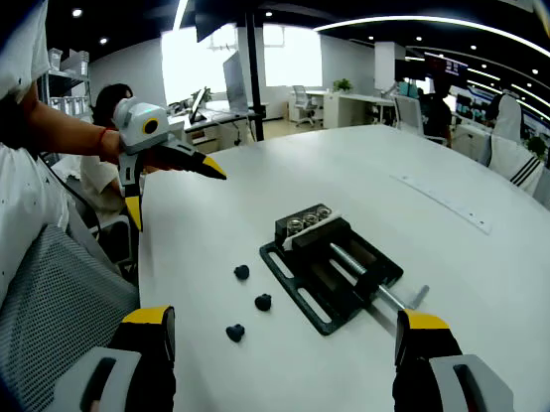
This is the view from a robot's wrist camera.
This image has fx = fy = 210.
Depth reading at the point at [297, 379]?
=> roughly 147 mm
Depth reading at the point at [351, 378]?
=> roughly 139 mm
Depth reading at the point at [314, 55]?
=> roughly 3966 mm
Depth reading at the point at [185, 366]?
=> roughly 156 mm
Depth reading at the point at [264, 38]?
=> roughly 3456 mm
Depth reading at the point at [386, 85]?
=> roughly 3931 mm
